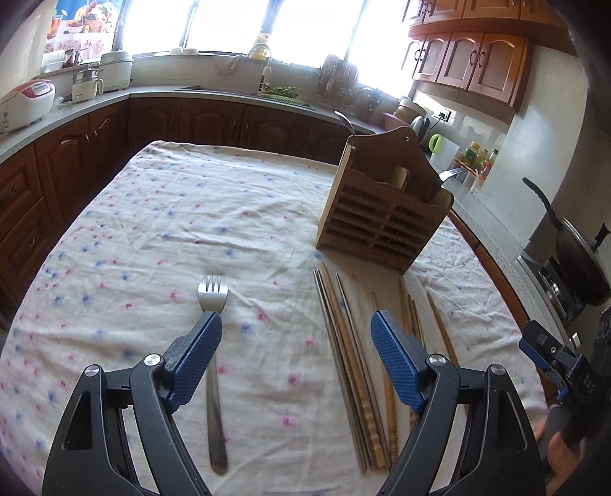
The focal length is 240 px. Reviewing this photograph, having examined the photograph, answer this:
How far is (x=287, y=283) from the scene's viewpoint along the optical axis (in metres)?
0.254

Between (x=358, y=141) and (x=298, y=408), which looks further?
(x=358, y=141)

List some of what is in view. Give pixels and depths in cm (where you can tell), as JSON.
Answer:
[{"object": "floral cloth", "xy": [160, 213], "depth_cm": 28.1}, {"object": "wooden holder", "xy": [386, 213], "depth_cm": 26.8}, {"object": "rice cooker", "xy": [25, 101]}, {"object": "counter", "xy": [91, 104]}]

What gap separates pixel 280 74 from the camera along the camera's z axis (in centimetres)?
131.9

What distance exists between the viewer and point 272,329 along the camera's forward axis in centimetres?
20.7

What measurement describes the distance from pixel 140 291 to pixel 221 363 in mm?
106

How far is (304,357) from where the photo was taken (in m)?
0.194

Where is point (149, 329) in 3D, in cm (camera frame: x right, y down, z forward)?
(-12.5, 6.9, 16.9)

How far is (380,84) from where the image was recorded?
4.945ft

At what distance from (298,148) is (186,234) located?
1.106m

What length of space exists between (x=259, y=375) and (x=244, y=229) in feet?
0.614

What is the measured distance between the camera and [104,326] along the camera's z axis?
0.498 ft

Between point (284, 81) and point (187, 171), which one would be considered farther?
point (284, 81)

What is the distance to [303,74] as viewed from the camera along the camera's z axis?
1333mm

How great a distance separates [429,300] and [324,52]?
6.254 ft

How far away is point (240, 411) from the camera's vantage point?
0.474ft

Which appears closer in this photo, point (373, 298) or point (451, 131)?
point (373, 298)

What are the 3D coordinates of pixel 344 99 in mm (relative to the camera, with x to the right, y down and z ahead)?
(338, -1017, 1327)
